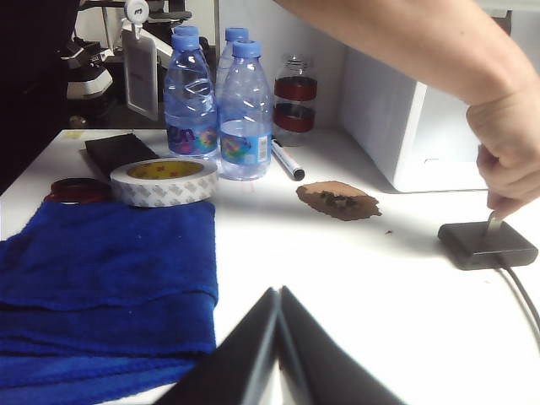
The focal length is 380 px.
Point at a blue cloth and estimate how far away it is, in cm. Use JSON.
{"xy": [100, 286], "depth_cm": 29.1}
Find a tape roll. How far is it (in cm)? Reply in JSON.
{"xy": [165, 181], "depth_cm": 38.6}
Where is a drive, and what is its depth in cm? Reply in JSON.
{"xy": [493, 225], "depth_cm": 35.9}
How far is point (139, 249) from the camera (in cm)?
33.0
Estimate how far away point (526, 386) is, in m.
0.26
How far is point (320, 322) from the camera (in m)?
0.30
